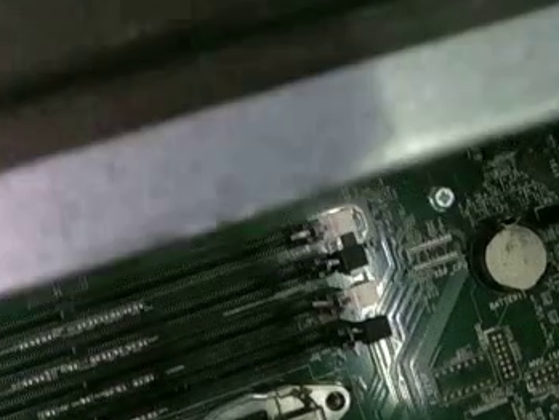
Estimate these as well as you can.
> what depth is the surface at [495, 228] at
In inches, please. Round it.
8 in
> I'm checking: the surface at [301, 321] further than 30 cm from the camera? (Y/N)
N
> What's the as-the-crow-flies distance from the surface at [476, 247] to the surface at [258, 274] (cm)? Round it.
7 cm
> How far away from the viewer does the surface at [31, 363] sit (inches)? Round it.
7 in
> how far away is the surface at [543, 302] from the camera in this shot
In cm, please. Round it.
21 cm
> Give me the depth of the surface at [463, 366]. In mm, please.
203 mm
